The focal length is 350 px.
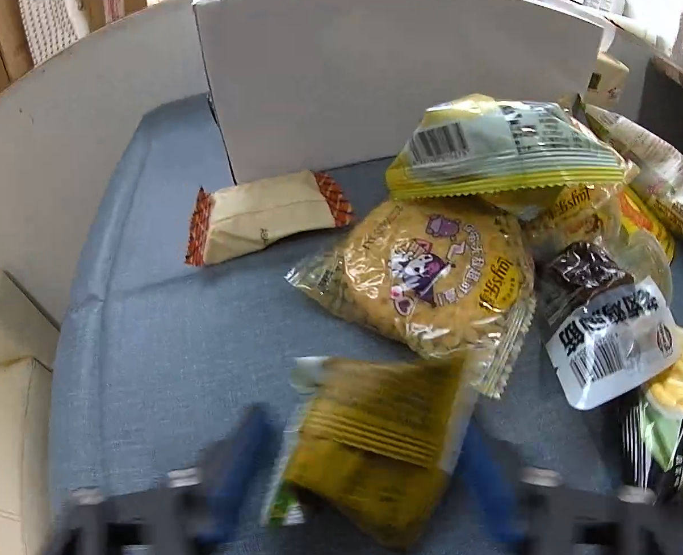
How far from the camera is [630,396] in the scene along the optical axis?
0.338ft

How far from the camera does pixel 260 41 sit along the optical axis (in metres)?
0.141

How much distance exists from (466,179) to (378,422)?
9.6 cm

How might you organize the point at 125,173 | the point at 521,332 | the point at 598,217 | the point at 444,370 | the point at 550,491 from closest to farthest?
the point at 550,491, the point at 444,370, the point at 521,332, the point at 598,217, the point at 125,173

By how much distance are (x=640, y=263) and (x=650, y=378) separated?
0.056 metres

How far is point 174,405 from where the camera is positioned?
12.6 cm

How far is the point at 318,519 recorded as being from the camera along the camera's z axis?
0.098m

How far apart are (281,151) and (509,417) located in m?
0.182

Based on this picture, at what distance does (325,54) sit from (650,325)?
0.656 feet

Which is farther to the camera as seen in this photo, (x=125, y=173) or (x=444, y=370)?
(x=125, y=173)

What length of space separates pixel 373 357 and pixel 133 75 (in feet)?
1.360

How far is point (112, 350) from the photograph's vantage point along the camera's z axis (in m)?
0.143

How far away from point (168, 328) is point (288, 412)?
73mm

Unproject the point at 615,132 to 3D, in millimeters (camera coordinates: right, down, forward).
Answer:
(216, -126, 199)

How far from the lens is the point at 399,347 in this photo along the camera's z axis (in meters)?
0.139

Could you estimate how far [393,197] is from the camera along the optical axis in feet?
0.542

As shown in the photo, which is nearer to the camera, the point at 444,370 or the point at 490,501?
the point at 490,501

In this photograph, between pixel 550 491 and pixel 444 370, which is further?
pixel 444 370

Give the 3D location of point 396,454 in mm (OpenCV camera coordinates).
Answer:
(14, 48, 85)

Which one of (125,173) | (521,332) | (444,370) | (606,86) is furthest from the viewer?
(606,86)

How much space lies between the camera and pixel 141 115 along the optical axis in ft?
1.144

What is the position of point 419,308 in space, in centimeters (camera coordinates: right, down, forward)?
(2.9, 1.2, 12.9)

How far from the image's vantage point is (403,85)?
18.4 centimetres
